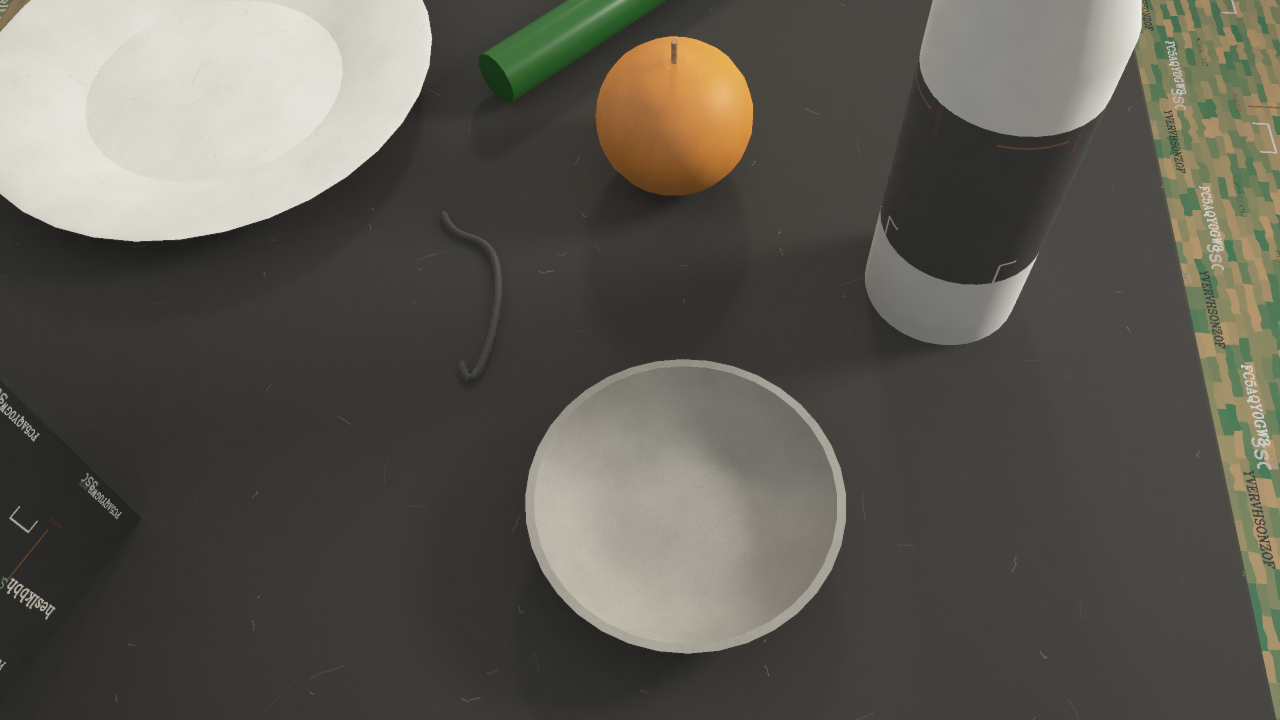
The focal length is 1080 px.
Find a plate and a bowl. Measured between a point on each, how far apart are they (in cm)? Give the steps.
Plate: pixel (197, 107), depth ≈ 49.6 cm
Bowl: pixel (685, 506), depth ≈ 38.4 cm
Offset in the image plane ≈ 27.6 cm
Depth offset = 49.6 - 38.4 = 11.2 cm
Distance = √(offset in the image plane² + depth offset²) = √(27.6² + 11.2²) = 29.8 cm
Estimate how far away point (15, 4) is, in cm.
188.1
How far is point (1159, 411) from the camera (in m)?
0.404
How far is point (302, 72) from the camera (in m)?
0.506
